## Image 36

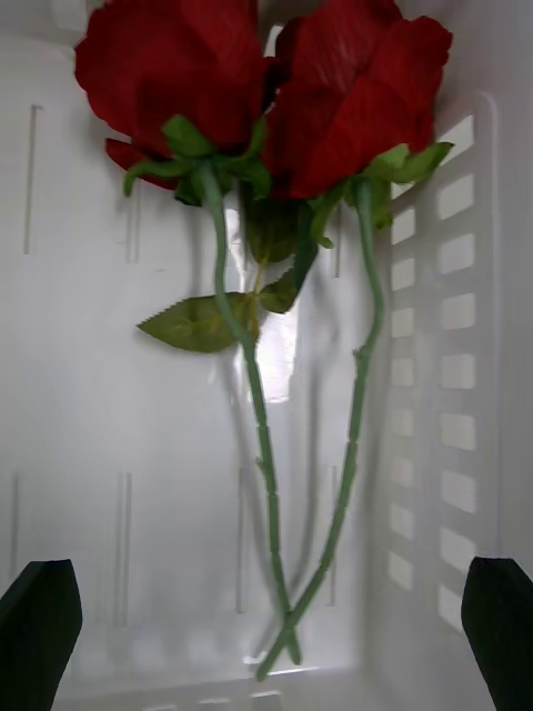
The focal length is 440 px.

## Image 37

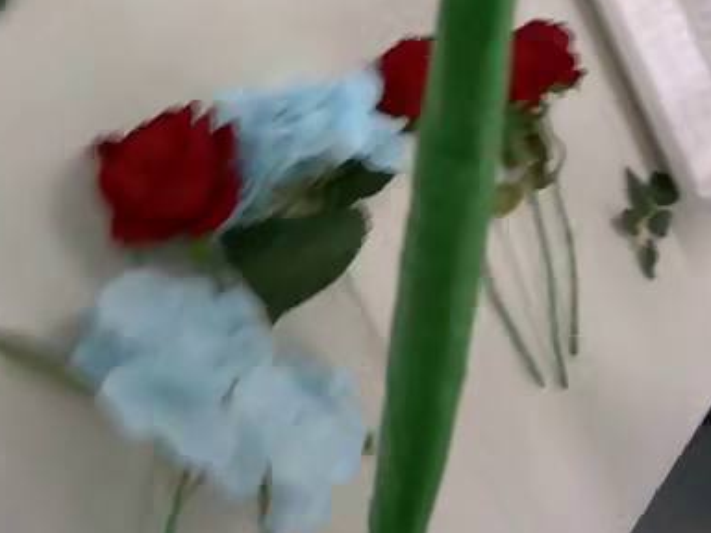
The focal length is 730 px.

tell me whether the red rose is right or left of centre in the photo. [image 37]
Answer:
left
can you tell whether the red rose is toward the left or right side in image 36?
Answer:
left
